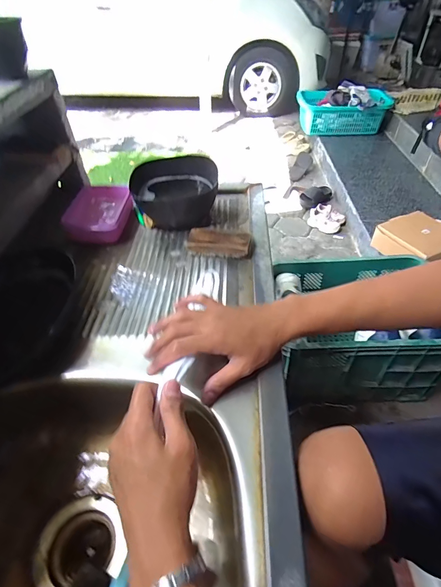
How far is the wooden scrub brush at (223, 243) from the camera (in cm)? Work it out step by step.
Edge pixels: (187, 238), (253, 247)
Physical size across the view ≈ 11.4 cm
Size in pixels = √((253 - 187)² + (247 - 238)²) = 67 px
Focal length ≈ 330 px
Depth = focal length × physical size / size in pixels = 330 × 11.4 / 67 = 56.1 cm
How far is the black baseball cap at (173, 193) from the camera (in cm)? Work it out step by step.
Edge pixels: (128, 188), (218, 188)
Physical size across the view ≈ 17.2 cm
Size in pixels = 218 - 128 = 90 px
Depth = focal length × physical size / size in pixels = 330 × 17.2 / 90 = 63.1 cm
